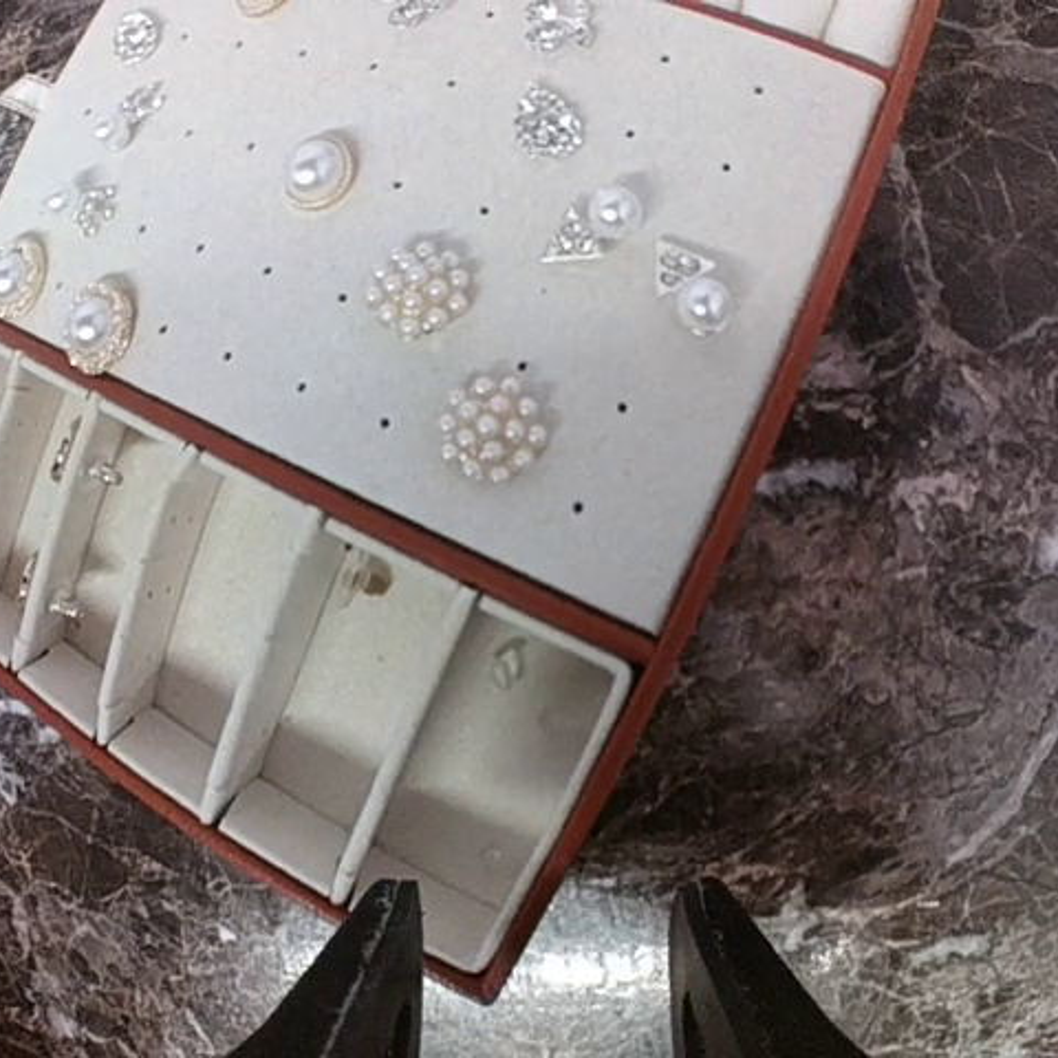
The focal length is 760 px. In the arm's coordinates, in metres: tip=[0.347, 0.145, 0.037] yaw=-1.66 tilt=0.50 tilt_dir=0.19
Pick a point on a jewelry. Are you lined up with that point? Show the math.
Jewelry: pixel (492, 430)
Where the gripper would land: (552, 896)
Error right in the picture ≈ -0.006 m
Error up in the picture ≈ 0.064 m
Picture right, in the arm's axes = (cos(yaw), sin(yaw)) = (cos(-1.66), sin(-1.66)) = (-0.089, -0.996)
Picture up, in the arm's axes = (-sin(yaw), cos(yaw)) = (0.996, -0.089)
Move = error right · picture right + error up · picture up = -0.006 · (-0.089, -0.996) + 0.064 · (0.996, -0.089) = (0.064, 0.000) m
Target = tip + move = (0.347, 0.145) + (0.064, 0.000) = (0.411, 0.145) m
Distance to move = √(0.064² + 0.000²) = 0.064 m
Lined up (within 0.02 m)? 0.064 ≥ 0.02, so no
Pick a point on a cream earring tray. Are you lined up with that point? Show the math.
Cream earring tray: pixel (366, 662)
Where the gripper would land: (552, 896)
Error right in the picture ≈ -0.034 m
Error up in the picture ≈ 0.031 m
Picture right, in the arm's axes = (cos(yaw), sin(yaw)) = (cos(-1.66), sin(-1.66)) = (-0.089, -0.996)
Picture up, in the arm's axes = (-sin(yaw), cos(yaw)) = (0.996, -0.089)
Move = error right · picture right + error up · picture up = -0.034 · (-0.089, -0.996) + 0.031 · (0.996, -0.089) = (0.034, 0.031) m
Target = tip + move = (0.347, 0.145) + (0.034, 0.031) = (0.381, 0.176) m
Distance to move = √(0.034² + 0.031²) = 0.046 m
Lined up (within 0.02 m)? 0.046 ≥ 0.02, so no
